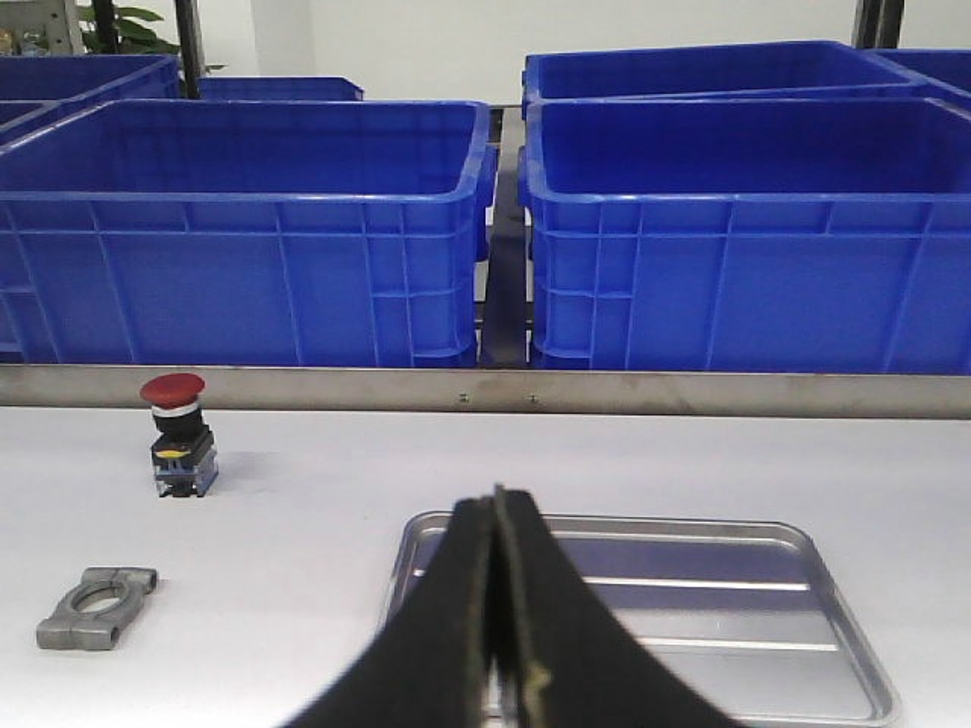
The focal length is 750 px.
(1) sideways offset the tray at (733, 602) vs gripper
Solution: right: 128 millimetres
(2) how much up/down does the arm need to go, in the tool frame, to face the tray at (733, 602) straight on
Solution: down: 194 millimetres
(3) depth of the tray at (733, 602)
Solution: approx. 395 millimetres
